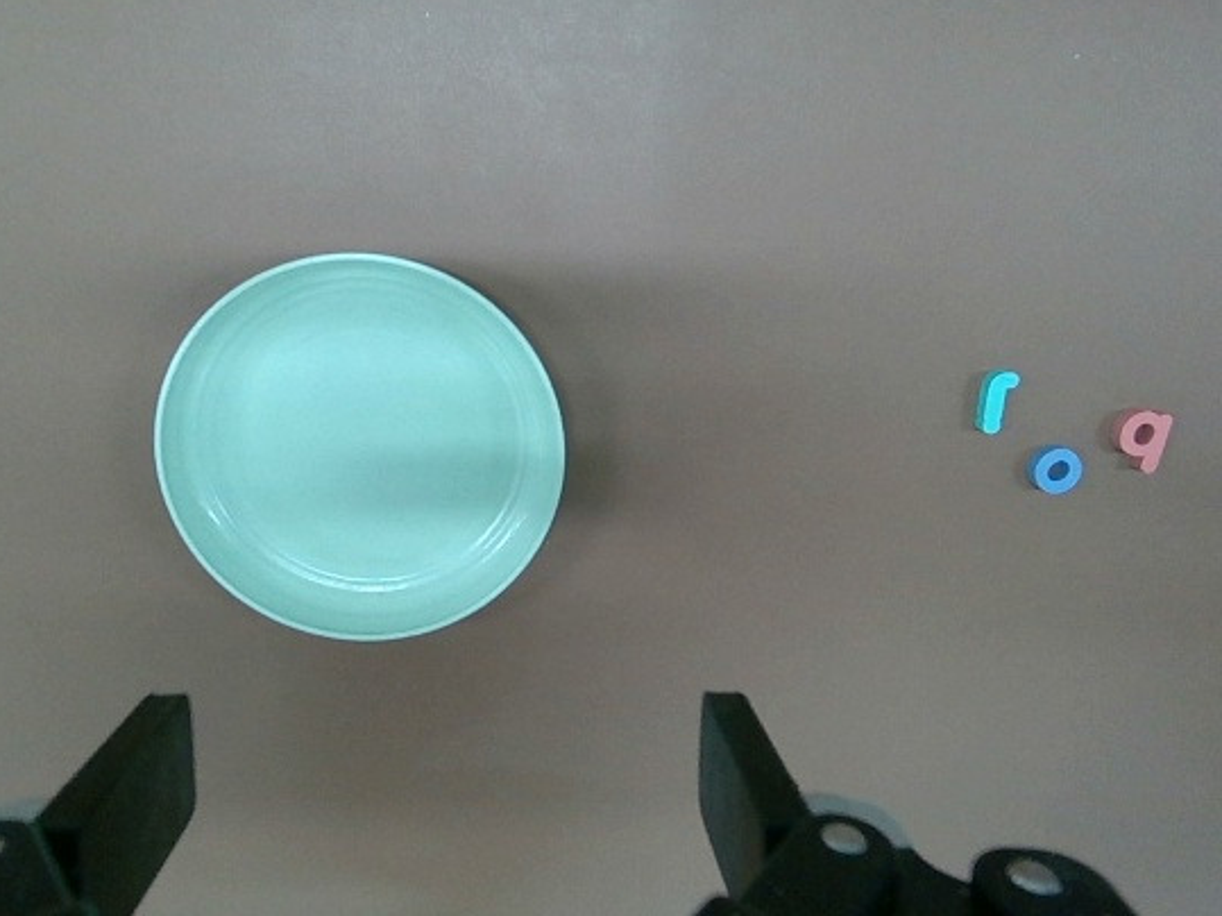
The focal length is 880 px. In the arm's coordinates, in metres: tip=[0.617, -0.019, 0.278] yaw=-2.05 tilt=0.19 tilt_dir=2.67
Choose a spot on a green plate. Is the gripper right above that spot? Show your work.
Green plate: pixel (363, 456)
Spot straight below the gripper: (480, 352)
Gap right in the picture ≈ -0.061 m
Gap up in the picture ≈ -0.053 m
Picture right, in the arm's axes = (cos(yaw), sin(yaw)) = (cos(-2.05), sin(-2.05)) = (-0.461, -0.887)
Picture up, in the arm's axes = (-sin(yaw), cos(yaw)) = (0.887, -0.461)
Move = gap right × picture right + gap up × picture up = -0.061 × (-0.461, -0.887) + (-0.053) × (0.887, -0.461) = (-0.019, 0.079) m
Goal = tip + move = (0.617, -0.019) + (-0.019, 0.079) = (0.598, 0.060) m
Distance to move = √((-0.019)² + 0.079²) = 0.081 m
Lined up (within 0.02 m)? 0.081 ≥ 0.02, so no
